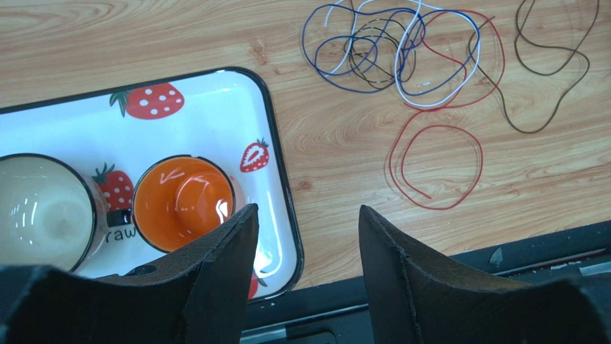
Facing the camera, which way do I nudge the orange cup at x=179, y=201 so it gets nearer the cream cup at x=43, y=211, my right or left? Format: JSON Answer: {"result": "right"}
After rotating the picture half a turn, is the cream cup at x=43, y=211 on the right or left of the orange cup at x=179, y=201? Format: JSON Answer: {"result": "right"}
